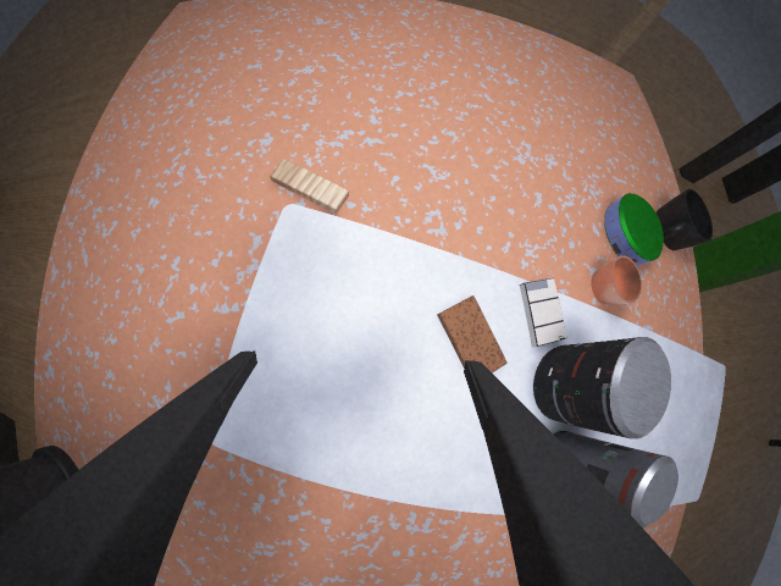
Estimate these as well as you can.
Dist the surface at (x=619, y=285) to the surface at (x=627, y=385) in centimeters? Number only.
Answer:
18.0
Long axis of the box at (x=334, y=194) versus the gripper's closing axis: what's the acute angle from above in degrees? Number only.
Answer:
26
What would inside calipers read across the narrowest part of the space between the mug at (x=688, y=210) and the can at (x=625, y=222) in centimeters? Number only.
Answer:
0.6
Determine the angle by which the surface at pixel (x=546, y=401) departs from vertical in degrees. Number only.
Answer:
0
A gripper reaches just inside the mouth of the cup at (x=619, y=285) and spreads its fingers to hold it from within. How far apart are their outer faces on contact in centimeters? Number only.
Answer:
4.5
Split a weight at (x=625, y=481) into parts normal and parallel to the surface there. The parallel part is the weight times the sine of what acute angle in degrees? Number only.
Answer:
90
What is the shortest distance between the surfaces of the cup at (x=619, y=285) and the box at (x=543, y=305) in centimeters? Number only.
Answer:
5.6
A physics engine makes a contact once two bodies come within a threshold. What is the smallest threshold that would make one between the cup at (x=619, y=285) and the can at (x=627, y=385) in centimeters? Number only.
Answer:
5.9
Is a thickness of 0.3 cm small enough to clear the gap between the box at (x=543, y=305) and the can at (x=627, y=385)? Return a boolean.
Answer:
True
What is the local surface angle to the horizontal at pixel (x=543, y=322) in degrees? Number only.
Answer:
0
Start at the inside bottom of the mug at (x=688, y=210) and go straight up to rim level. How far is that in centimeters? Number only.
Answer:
5.9
